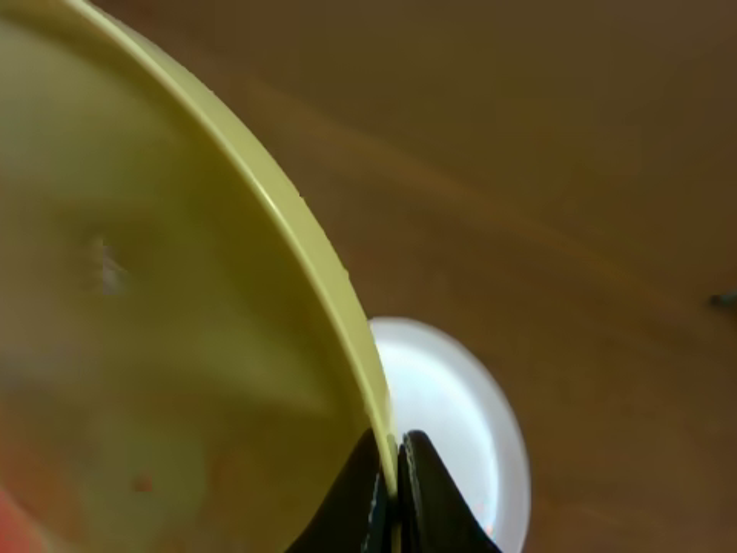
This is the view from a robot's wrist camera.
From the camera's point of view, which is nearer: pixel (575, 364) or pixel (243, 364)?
Pixel (243, 364).

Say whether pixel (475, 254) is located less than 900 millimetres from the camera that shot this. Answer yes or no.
Yes.

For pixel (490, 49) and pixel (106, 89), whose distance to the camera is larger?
Pixel (490, 49).

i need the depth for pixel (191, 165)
97 millimetres.

